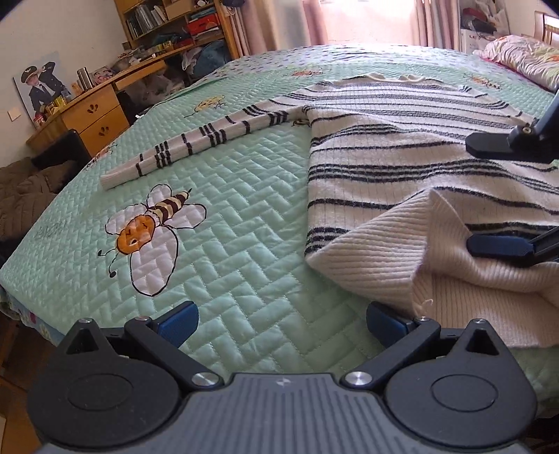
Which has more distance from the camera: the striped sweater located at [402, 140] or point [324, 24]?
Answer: point [324, 24]
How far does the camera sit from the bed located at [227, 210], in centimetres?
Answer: 26.1cm
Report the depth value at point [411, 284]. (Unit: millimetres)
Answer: 126mm
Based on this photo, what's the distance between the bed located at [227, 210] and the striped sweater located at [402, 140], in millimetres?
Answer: 209mm
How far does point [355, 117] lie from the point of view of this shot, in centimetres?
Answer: 31.2cm
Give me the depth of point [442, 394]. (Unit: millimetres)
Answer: 46mm
